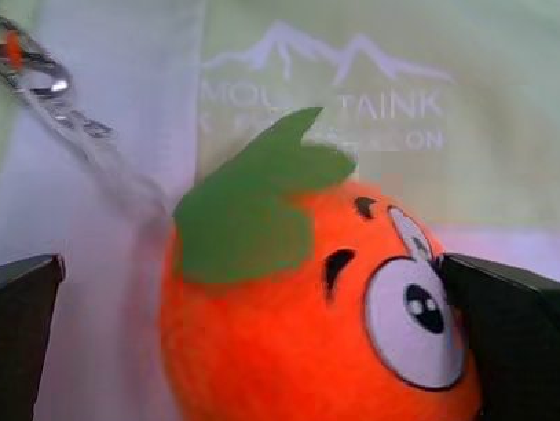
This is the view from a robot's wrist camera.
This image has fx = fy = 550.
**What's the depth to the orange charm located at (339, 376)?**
Maybe 82 millimetres.

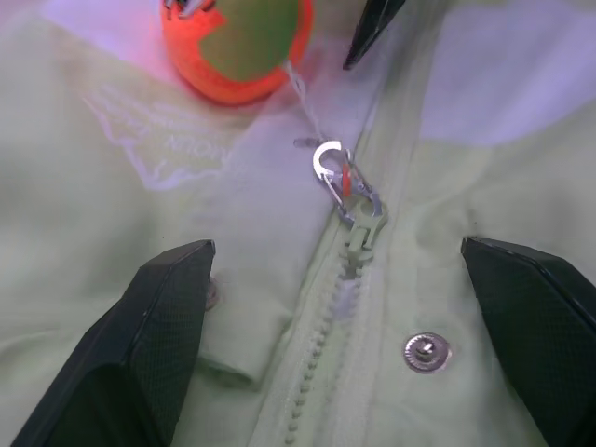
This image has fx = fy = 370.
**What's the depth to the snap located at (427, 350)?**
Maybe 90 millimetres.

